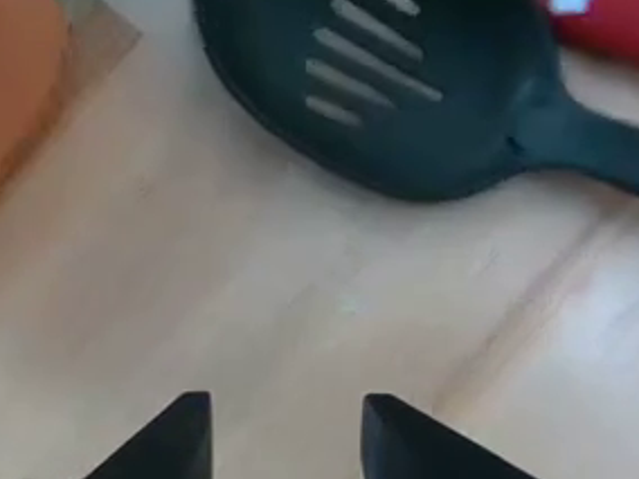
camera range to the black slotted spoon near (399, 52):
9 inches
the spot at (187, 169) depth value:
9 inches
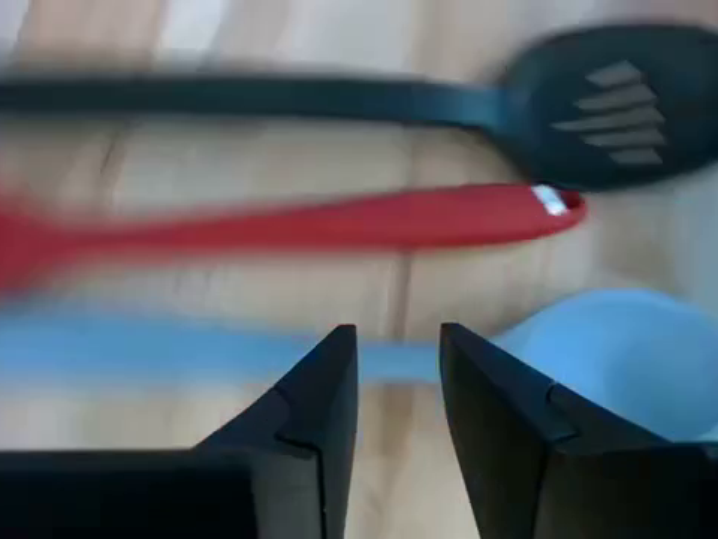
camera range to the black slotted spatula near (633, 98):
8 inches
the red utensil near (332, 222) depth value:
6 inches
